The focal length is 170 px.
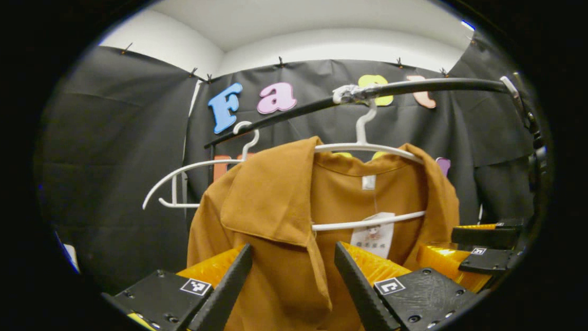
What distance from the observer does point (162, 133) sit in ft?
2.342

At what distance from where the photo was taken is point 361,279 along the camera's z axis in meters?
0.073

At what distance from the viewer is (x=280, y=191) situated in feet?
0.453

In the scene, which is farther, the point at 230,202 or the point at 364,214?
the point at 364,214

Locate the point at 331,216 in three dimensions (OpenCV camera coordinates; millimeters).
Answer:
(39, 61, 171)

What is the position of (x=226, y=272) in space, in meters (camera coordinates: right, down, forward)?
(-0.045, 0.078, 0.083)

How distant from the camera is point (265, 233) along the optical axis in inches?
4.87

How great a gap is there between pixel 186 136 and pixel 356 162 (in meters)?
1.011

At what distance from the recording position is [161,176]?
69.4 centimetres

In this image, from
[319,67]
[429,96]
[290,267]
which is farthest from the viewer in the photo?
[319,67]

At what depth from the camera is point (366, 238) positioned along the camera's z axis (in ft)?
0.544

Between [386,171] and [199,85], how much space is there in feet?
4.192

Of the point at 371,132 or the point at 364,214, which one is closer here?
the point at 364,214

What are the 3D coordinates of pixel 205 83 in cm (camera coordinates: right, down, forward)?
(-63.1, -66.8, 95.4)

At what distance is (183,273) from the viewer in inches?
2.70

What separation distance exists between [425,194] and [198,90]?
129.5cm

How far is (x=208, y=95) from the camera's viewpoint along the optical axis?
92.8 cm

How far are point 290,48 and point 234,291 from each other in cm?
184.8

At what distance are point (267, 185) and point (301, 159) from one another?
39 mm

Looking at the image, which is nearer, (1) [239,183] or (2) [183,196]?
(1) [239,183]

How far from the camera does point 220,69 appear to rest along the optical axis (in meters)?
1.510

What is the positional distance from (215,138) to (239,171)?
0.846 meters

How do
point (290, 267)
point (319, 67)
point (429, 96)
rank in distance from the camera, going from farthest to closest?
1. point (319, 67)
2. point (429, 96)
3. point (290, 267)
